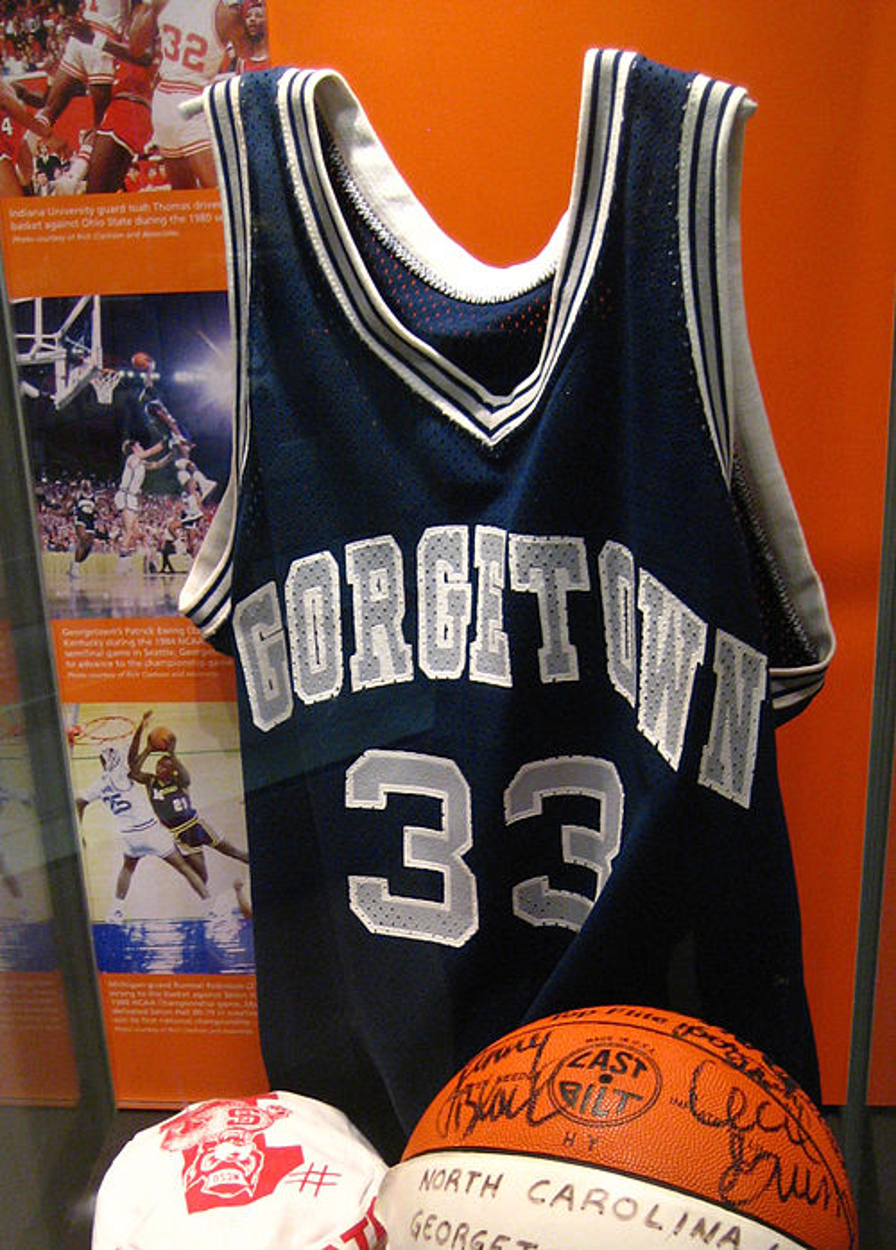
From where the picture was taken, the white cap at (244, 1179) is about 0.906 m away.
